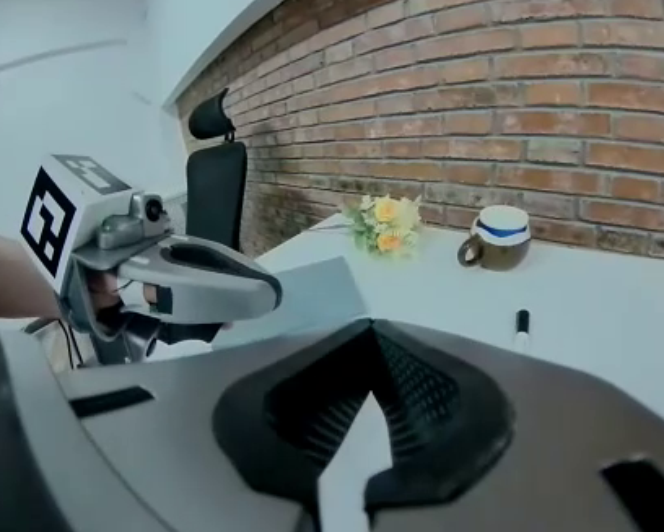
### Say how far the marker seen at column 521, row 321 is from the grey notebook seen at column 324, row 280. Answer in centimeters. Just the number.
30.5

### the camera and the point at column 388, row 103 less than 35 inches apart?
Yes.

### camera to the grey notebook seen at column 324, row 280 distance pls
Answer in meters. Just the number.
0.437

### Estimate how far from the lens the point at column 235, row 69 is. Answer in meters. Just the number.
0.935

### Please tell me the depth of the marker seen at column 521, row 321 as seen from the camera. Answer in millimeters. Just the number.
250

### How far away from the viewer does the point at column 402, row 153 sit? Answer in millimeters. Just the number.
581

